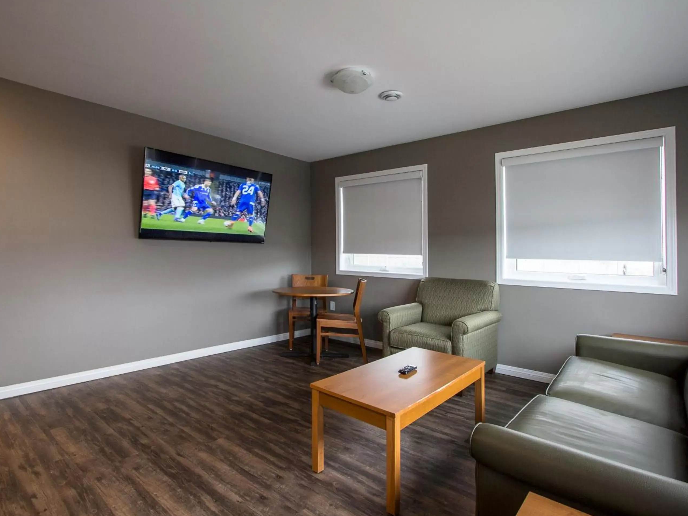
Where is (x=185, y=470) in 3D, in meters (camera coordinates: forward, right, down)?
(2.07, -0.89, 1.19)

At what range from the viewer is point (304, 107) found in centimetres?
348

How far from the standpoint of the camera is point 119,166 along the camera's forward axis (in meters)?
3.57

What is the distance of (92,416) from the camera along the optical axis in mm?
2674

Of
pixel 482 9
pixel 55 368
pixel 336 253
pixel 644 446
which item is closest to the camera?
pixel 644 446

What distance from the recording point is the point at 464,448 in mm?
2426

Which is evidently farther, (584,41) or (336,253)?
(336,253)

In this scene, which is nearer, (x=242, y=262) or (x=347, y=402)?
(x=347, y=402)

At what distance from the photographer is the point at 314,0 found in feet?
6.57

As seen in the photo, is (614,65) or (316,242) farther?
(316,242)

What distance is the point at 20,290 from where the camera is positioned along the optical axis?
298cm

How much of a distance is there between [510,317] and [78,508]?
12.3 ft

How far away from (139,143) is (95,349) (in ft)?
6.75

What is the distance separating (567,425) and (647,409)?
540 millimetres

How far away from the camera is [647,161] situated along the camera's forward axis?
332 cm

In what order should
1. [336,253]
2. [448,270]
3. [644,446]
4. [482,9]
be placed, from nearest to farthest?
[644,446] < [482,9] < [448,270] < [336,253]

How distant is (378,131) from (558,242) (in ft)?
7.03

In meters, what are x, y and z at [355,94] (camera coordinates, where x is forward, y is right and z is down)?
(3.19, 0.09, -1.39)

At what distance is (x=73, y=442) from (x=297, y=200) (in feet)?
12.7

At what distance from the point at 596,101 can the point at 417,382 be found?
3.01m

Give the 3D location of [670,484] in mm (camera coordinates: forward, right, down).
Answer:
(1072, 873, 609)

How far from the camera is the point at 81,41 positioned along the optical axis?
232cm

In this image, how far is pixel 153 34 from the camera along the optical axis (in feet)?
7.41
